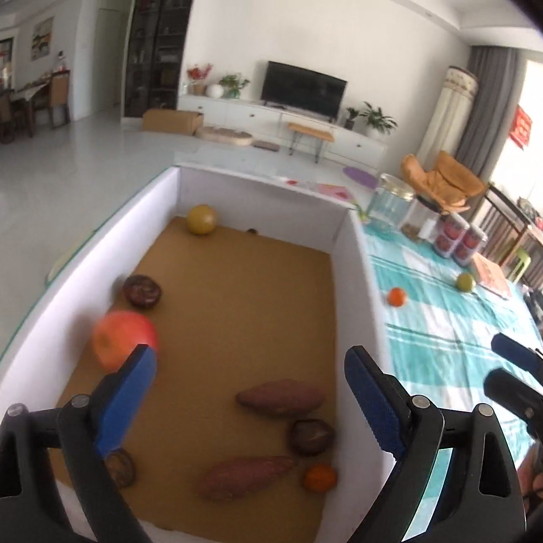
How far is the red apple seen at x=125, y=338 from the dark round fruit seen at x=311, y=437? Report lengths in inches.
~7.7 inches

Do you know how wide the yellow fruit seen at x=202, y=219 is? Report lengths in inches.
~2.0 inches

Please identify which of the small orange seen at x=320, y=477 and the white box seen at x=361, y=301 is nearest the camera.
the small orange

